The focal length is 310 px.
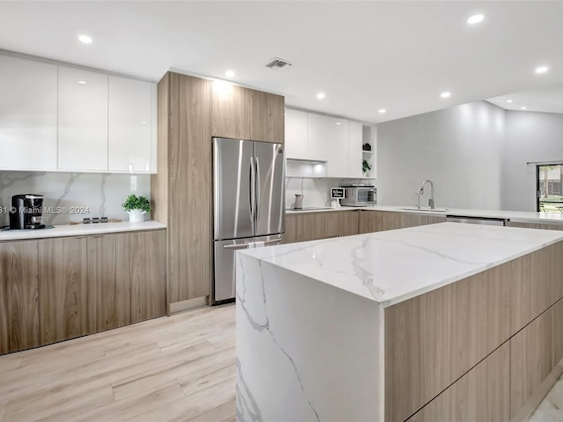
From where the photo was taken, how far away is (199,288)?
3285 millimetres

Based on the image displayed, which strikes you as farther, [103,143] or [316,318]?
[103,143]

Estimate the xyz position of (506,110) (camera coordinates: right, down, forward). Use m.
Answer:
(6.10, -2.74, 8.50)

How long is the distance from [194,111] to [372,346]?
296 centimetres

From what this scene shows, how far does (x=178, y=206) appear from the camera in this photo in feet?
10.3

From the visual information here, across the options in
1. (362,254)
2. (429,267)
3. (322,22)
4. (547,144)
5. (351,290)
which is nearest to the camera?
(351,290)

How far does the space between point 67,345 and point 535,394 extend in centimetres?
329

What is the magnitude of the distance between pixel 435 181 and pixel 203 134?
5.64 meters

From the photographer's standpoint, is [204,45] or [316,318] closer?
[316,318]

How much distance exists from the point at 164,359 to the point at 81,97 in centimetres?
251

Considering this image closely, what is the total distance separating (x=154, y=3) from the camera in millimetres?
2049

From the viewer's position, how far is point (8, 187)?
2.88 metres

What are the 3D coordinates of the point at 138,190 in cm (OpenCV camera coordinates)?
(-164, -23, 355)

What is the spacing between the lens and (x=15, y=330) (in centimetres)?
239

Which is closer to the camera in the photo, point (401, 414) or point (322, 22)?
point (401, 414)

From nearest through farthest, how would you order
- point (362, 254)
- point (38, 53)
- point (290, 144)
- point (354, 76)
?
point (362, 254) → point (38, 53) → point (354, 76) → point (290, 144)

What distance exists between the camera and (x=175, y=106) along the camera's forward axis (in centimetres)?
309

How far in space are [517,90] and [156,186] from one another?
4.41 m

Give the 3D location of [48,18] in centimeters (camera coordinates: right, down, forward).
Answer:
(-166, -137, 220)

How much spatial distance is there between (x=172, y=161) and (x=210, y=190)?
48 cm

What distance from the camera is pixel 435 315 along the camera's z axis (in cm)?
105

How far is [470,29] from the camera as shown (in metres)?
2.37

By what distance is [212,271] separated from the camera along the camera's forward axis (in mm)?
3352
